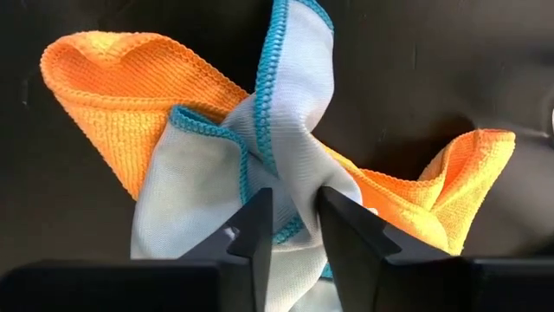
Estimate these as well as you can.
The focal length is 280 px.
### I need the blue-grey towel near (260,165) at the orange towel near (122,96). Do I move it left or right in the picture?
Left.

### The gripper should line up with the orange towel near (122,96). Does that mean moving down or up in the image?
Up.

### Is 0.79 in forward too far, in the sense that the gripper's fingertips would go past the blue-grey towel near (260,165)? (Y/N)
Y.

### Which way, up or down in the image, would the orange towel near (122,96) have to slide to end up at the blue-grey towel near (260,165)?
Down.

